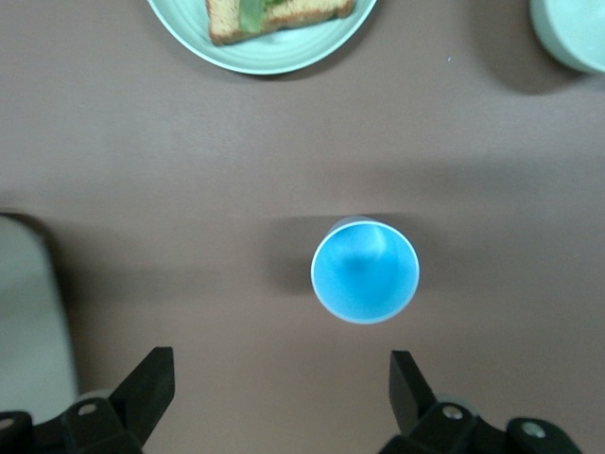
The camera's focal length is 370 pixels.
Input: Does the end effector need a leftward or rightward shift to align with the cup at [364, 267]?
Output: right
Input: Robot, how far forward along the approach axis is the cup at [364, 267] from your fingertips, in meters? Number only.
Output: 0.185
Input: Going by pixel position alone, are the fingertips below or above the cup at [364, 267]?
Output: below
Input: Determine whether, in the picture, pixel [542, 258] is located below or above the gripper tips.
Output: above
